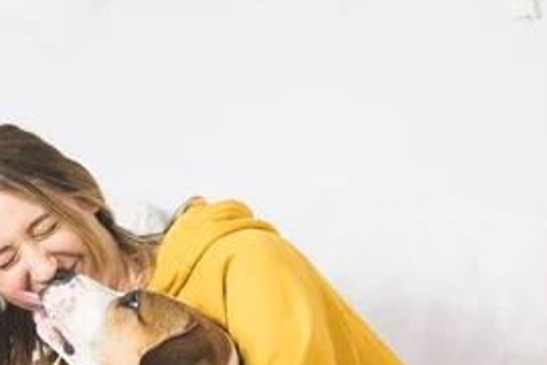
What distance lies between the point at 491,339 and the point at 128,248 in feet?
2.54

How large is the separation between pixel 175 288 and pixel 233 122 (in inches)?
37.4

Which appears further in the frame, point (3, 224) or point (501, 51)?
point (501, 51)

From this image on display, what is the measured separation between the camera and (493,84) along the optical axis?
8.36 ft

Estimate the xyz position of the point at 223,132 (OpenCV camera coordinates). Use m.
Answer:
(-0.09, -0.09, 2.64)

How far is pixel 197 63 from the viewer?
2642 millimetres

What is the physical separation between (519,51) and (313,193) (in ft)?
1.43

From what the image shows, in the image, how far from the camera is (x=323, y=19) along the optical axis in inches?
102

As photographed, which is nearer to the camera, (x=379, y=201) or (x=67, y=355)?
(x=67, y=355)

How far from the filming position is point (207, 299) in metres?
1.67

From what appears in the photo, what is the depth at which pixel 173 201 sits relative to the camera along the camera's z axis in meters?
2.66

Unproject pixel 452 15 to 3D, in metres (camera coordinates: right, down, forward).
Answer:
(0.31, -0.29, 2.55)

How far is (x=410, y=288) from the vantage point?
2.38 metres

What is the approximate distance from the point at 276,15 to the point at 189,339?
1199mm

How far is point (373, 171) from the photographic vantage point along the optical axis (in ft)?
8.54

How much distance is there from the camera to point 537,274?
237 cm

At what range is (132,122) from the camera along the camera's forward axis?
8.76 feet

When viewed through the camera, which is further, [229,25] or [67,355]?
[229,25]

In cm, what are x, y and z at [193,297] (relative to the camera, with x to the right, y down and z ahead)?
(-9, 13, 169)

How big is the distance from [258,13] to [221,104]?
0.57ft

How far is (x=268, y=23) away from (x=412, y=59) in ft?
0.86
